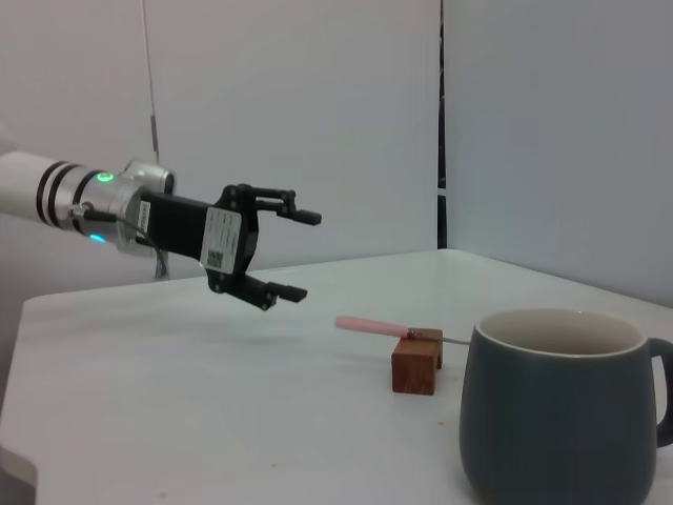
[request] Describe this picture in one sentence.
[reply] A robot arm with a black gripper reaches over a white table that holds a dark grey mug and a pink-handled utensil resting on a small wooden block.
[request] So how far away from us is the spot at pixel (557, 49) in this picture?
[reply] 73.8 centimeters
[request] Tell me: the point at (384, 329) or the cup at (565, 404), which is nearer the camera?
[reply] the cup
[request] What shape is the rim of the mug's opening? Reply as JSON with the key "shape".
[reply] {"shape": "round"}
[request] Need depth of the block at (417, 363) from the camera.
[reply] 44.4 centimeters
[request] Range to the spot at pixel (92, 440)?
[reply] 39.5 centimeters
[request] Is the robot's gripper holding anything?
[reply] No, it's empty.
